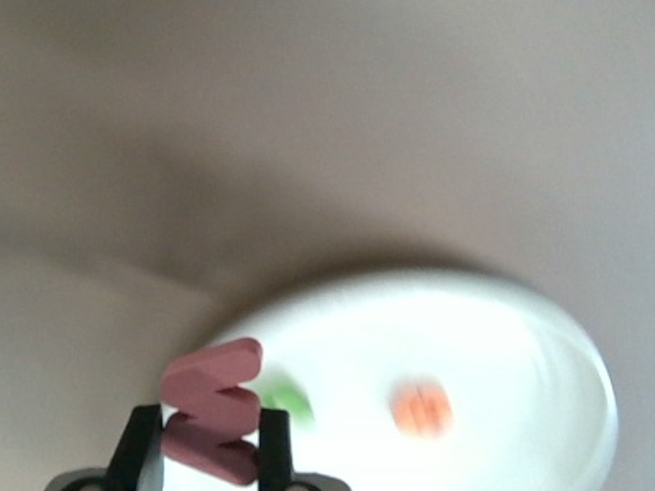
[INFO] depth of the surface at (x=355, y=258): 24.9 cm
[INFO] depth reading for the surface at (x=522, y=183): 24.6 cm
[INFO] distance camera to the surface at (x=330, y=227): 24.0 cm
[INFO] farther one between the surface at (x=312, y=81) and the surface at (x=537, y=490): the surface at (x=537, y=490)
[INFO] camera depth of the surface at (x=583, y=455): 30.4 cm
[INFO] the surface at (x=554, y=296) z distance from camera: 27.8 cm
